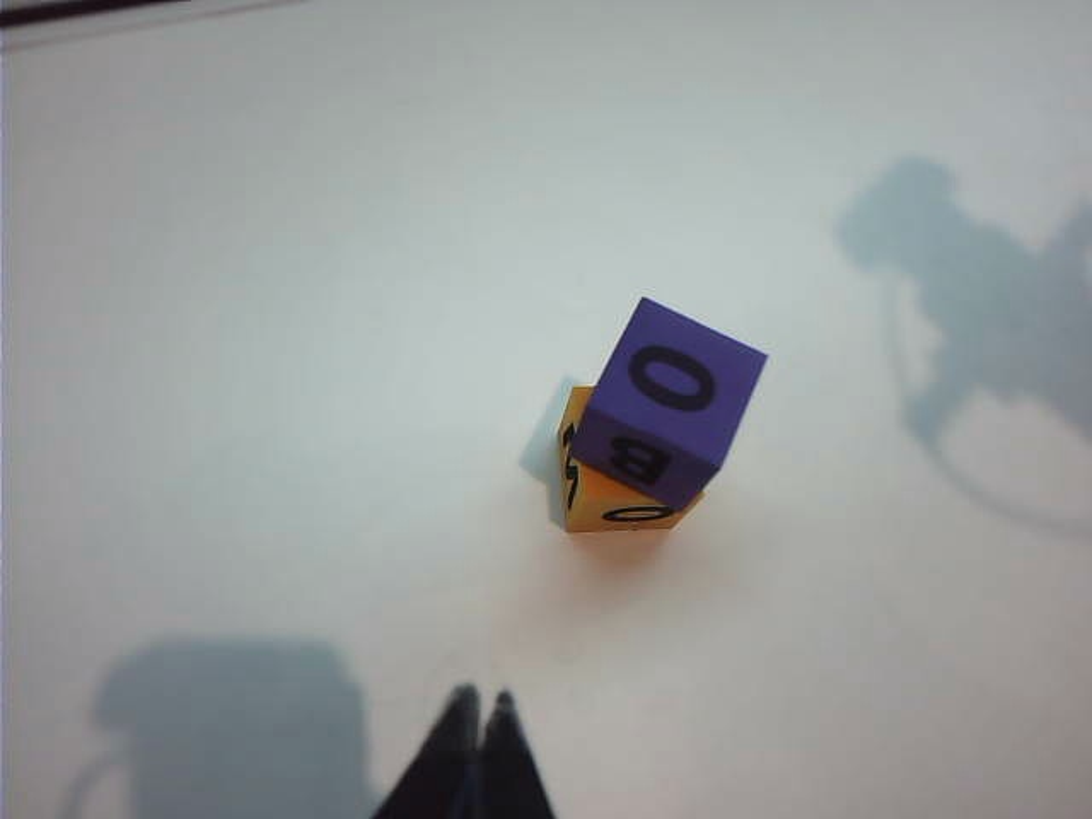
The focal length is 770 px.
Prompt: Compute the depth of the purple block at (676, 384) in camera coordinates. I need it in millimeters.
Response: It's 276 mm away.

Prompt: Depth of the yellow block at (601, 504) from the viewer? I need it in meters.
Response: 0.315 m or so.

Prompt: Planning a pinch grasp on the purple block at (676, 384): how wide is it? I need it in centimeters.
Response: I'd put it at 5.0 cm.

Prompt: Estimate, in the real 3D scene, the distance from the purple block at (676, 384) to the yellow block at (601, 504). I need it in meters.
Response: The distance is about 0.066 m.

